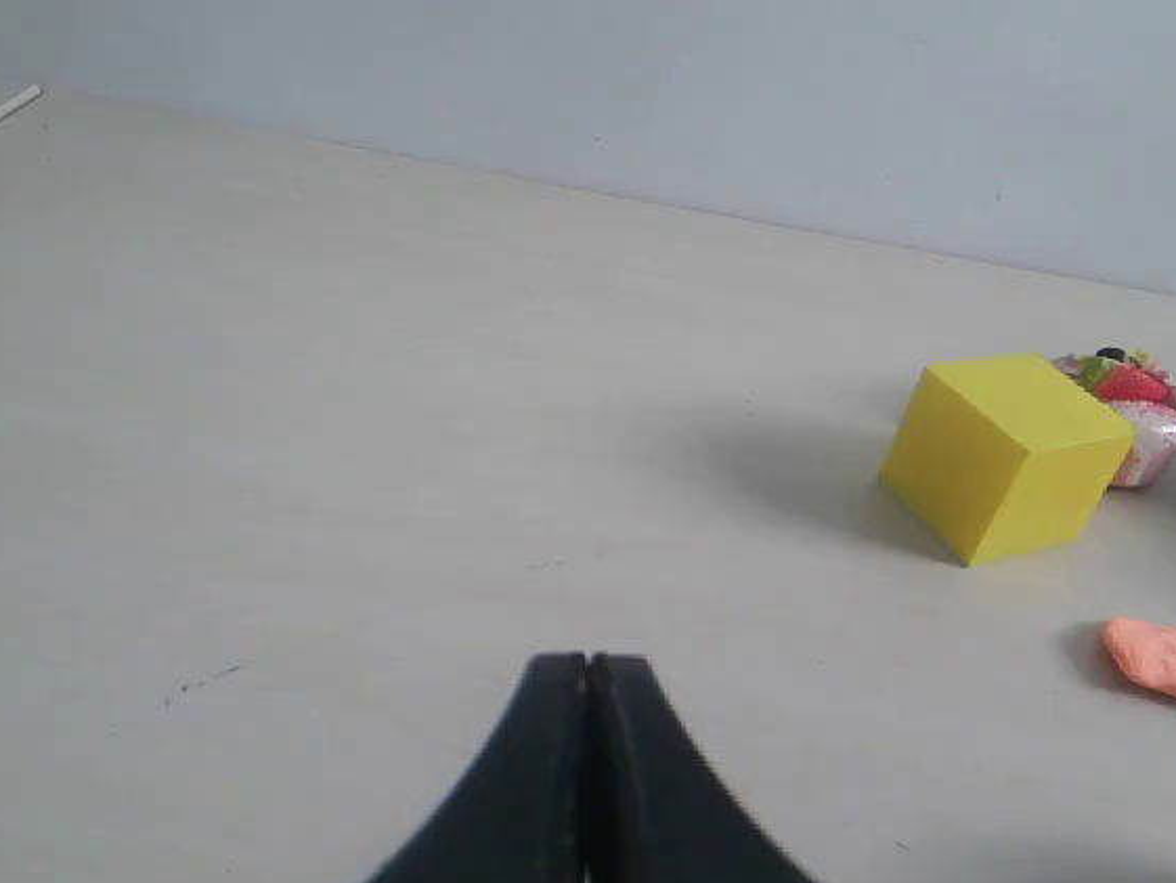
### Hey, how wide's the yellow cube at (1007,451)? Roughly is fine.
Around 0.08 metres across.

